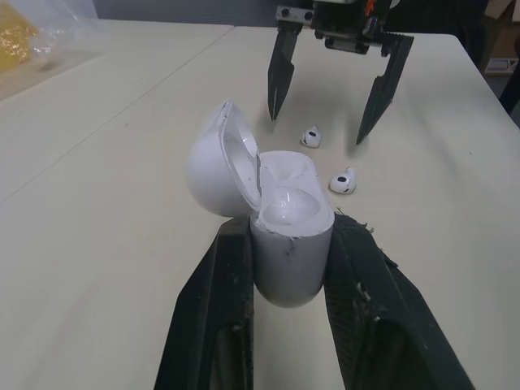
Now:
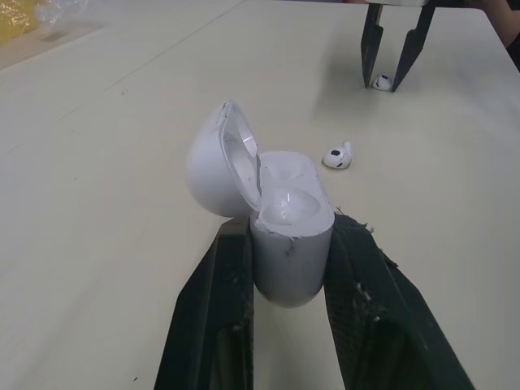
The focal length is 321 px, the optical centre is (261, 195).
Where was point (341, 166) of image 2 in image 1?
[347, 191]
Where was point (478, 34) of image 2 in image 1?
[456, 60]
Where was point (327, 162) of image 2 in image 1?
[333, 187]
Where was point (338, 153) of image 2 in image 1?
[344, 179]
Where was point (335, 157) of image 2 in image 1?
[342, 183]
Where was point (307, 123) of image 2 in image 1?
[310, 150]
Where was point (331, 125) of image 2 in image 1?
[333, 151]
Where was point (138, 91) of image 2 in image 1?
[141, 121]
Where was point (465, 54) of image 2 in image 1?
[447, 79]
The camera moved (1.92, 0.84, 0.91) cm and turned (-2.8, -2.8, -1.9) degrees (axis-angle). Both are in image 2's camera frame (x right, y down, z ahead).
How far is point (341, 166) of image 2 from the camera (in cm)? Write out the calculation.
Match in image 1: (347, 191)
Lens distortion: small
Without the rotation = (347, 191) rotated by (2.8, 2.8, 1.9) degrees = (365, 178)
Disparity in x = 365 - 341 = 24 px
Pixels from centre = 365 - 261 = 104 px
Depth = (focal length * move right - pixels from centre * move ahead) / disparity = (321 * 1.92 - 104 * 0.91) / 24 = (616.32 - 94.64) / 24 = 521.68 / 24 = 21.7 cm
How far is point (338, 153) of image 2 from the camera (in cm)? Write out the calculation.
Match in image 1: (344, 179)
Lens distortion: small
Without the rotation = (344, 179) rotated by (2.8, 2.8, 1.9) degrees = (362, 166)
Disparity in x = 362 - 338 = 24 px
Pixels from centre = 362 - 261 = 101 px
Depth = (focal length * move right - pixels from centre * move ahead) / disparity = (321 * 1.92 - 101 * 0.91) / 24 = (616.32 - 91.91) / 24 = 524.41 / 24 = 21.9 cm
